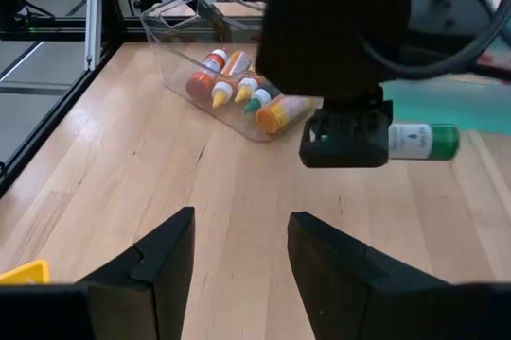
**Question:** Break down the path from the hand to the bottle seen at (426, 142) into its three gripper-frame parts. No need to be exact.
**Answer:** 5 inches right, 0 inches up, 4 inches forward.

